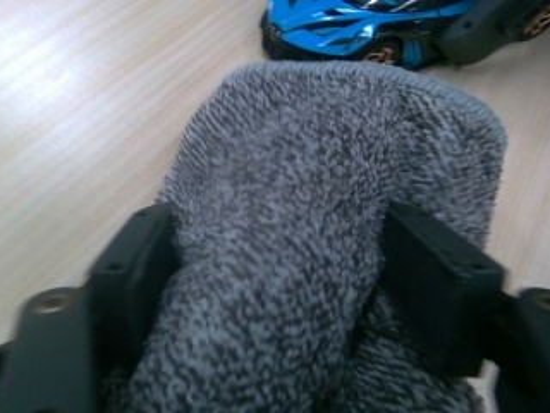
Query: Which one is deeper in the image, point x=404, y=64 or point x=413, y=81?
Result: point x=404, y=64
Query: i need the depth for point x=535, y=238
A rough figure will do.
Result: Close to 13 centimetres.
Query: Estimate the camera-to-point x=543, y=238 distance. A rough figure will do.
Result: 13 centimetres from the camera.
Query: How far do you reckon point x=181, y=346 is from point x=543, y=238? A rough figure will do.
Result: That's roughly 13 centimetres.
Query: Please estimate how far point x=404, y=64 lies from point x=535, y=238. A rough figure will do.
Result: That's roughly 8 centimetres.
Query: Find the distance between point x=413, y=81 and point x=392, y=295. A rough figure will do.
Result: approx 6 centimetres
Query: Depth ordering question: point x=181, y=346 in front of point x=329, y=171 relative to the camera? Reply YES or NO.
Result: YES
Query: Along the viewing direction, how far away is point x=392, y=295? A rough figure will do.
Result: Looks like 9 centimetres.
